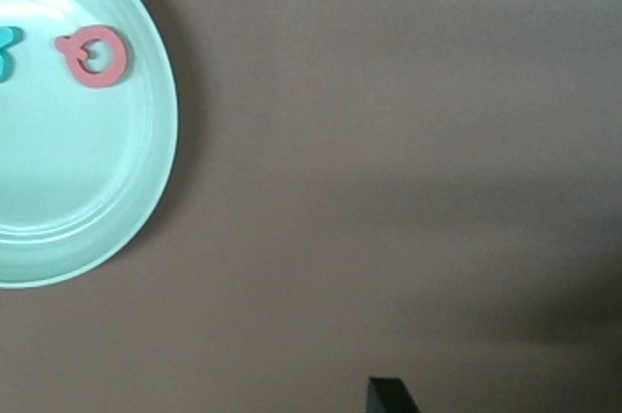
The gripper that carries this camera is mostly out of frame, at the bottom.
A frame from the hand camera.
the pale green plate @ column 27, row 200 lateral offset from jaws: left 94mm
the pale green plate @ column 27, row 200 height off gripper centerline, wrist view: up 17mm
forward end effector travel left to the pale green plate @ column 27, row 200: 221mm
